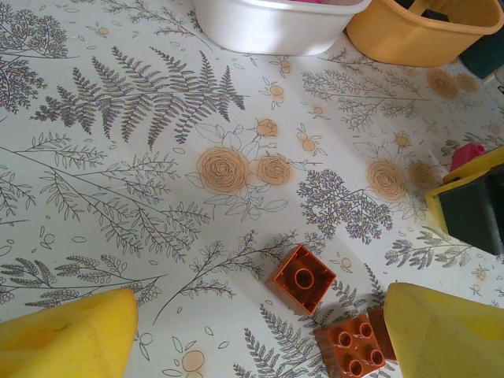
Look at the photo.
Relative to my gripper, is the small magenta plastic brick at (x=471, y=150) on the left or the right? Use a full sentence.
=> In this image, the small magenta plastic brick at (x=471, y=150) sits on the gripper's right.
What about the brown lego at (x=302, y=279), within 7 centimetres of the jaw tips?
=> nope
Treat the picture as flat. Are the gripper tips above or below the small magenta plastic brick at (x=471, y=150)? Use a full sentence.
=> The gripper tips appear below the small magenta plastic brick at (x=471, y=150) in the picture.
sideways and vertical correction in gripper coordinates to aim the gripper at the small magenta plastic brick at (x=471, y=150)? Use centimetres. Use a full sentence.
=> The in-plane displacement from the gripper axis to the small magenta plastic brick at (x=471, y=150) amounts to 20.5 centimetres right and 2.1 centimetres down.
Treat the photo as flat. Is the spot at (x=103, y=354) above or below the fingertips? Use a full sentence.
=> In the photo, the spot at (x=103, y=354) is below the fingertips.
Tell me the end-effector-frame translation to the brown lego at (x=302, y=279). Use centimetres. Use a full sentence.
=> The hand-frame displacement from the fingertips to the brown lego at (x=302, y=279) is 2.8 centimetres right, 6.7 centimetres down and 8.4 centimetres forward.
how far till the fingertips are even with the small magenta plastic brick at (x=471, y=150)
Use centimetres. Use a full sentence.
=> To be level with the small magenta plastic brick at (x=471, y=150), the gripper must still advance 21.0 centimetres.
